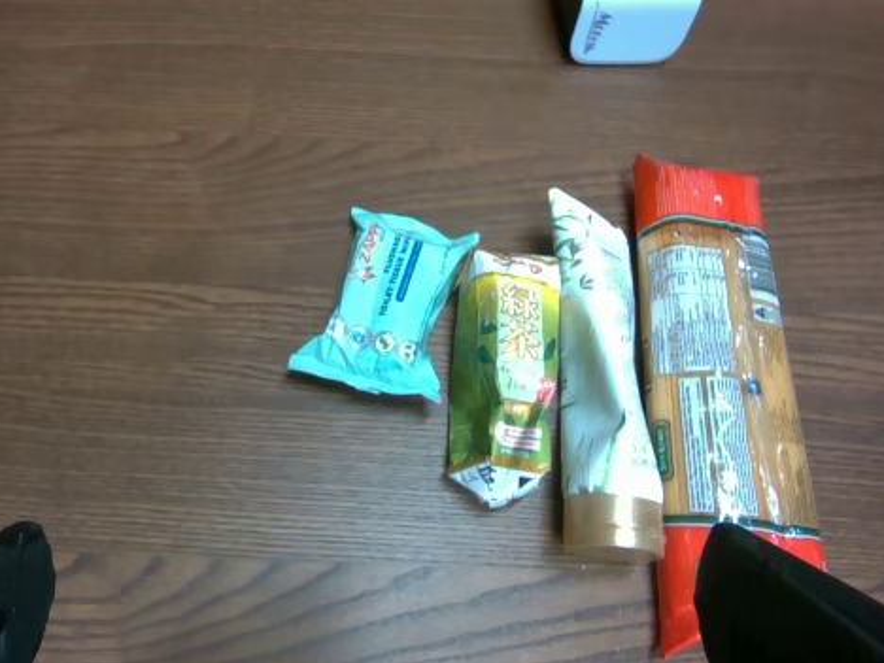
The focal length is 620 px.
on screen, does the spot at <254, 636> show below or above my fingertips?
below
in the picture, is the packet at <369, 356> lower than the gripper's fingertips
no
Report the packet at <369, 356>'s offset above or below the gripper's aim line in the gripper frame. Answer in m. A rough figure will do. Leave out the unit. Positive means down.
0.09
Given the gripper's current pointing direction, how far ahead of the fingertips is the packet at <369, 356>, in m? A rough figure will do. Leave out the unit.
0.23
